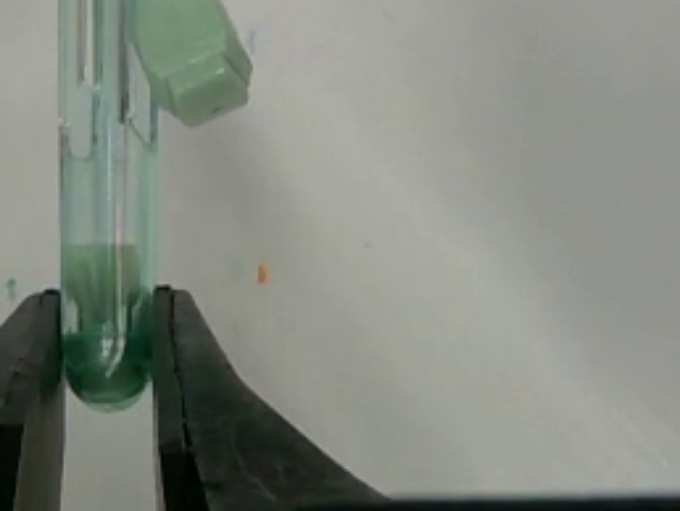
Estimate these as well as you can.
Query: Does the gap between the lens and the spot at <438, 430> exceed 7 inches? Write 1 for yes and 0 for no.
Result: 1
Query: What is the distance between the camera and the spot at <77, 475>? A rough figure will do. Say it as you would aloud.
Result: Twelve inches
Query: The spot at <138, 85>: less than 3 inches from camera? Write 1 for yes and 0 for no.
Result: 0
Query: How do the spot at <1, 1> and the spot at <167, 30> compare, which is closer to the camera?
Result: The spot at <167, 30>
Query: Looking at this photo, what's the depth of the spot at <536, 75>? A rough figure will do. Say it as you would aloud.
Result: Ten inches
